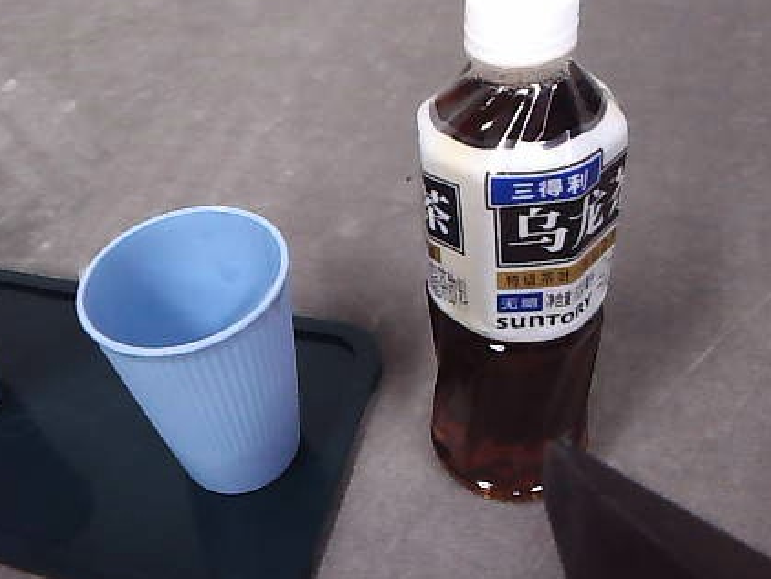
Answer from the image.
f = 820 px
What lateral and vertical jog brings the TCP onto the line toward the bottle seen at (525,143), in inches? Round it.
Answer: 3 in to the right, 1 in up
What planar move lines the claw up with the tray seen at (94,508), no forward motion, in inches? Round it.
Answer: 3 in to the left, 6 in down
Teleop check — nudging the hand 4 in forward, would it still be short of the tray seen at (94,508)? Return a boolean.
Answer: True
